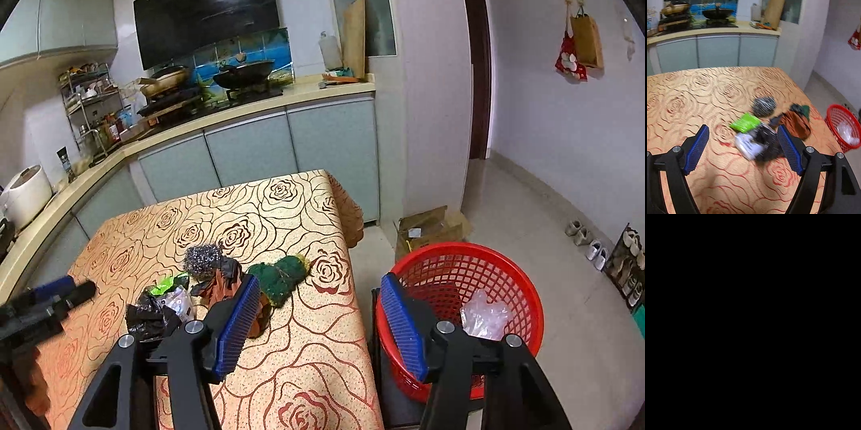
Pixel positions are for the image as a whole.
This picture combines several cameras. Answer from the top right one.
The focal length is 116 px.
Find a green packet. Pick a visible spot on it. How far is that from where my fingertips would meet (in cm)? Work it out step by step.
Where the fingertips would meet: pixel (742, 127), depth ≈ 13.1 cm
Green packet: pixel (745, 122), depth ≈ 22.8 cm
Forward = object depth − fingertip depth = 22.8 − 13.1 = 9.7 cm
Right of the fingertips ≈ 0.7 cm
Down from the fingertips ≈ 1.6 cm
Straight-line distance = √(forward² + right² + down²) = √(9.7² + 0.7² + 1.6²) = 9.9 cm
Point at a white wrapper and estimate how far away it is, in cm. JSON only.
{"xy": [749, 144], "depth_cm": 19.7}
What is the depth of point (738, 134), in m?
0.21
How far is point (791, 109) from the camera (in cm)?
24.4
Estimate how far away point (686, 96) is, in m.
0.31
